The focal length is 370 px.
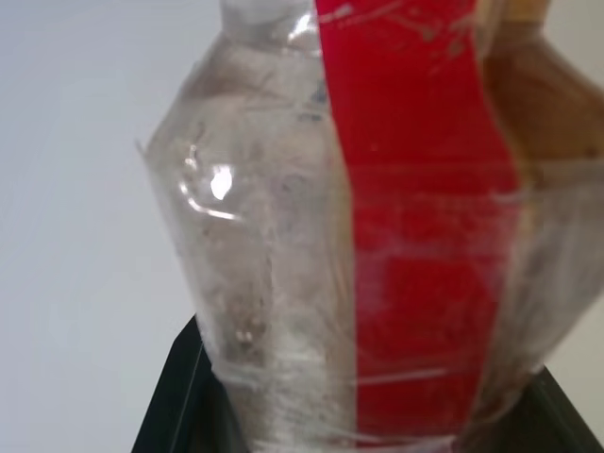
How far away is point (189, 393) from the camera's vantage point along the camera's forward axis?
0.062 m

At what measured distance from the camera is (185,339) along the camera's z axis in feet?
0.235

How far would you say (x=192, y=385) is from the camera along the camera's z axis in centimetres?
6.3

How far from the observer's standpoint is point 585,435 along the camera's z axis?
0.061 m

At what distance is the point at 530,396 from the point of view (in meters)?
0.069

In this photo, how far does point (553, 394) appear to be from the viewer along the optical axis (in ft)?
0.221
